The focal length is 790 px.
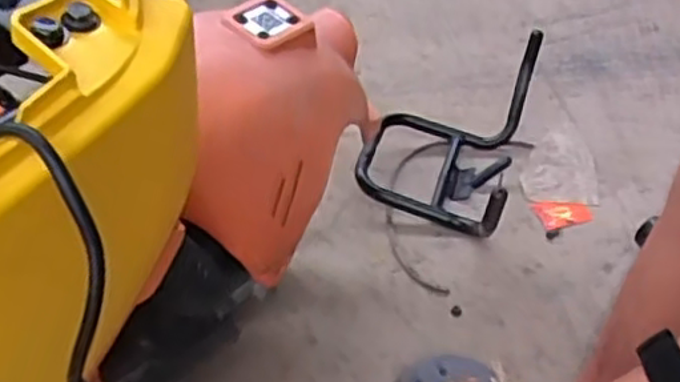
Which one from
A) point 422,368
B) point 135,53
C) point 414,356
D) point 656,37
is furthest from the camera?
point 656,37

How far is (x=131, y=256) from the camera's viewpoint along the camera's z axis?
0.51m

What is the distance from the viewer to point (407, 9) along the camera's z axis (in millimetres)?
1437

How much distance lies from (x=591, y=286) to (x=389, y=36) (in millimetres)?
638

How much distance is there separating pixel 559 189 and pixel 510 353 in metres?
0.28

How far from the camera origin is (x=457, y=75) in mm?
1264

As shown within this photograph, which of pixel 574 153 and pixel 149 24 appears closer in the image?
pixel 149 24

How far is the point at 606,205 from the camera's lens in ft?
3.35

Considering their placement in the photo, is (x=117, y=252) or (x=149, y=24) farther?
(x=117, y=252)

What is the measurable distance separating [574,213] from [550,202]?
0.116ft

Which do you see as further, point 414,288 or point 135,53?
point 414,288

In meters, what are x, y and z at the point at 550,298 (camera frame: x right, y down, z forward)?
(0.246, 0.126, 0.907)

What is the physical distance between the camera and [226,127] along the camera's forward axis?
1.994 feet

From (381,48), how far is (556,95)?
1.034ft

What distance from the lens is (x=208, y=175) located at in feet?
1.97

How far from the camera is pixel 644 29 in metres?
1.35

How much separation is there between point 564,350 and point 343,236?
0.32m

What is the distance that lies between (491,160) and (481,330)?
29.4cm

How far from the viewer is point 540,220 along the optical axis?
39.43 inches

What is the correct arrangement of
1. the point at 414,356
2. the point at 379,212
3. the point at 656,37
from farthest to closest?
the point at 656,37, the point at 379,212, the point at 414,356

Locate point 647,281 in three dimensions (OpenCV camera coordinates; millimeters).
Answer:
(227, 67, 563)

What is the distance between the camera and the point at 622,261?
946 mm

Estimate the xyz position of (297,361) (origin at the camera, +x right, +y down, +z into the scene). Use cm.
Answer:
(-4.3, 18.4, 88.7)
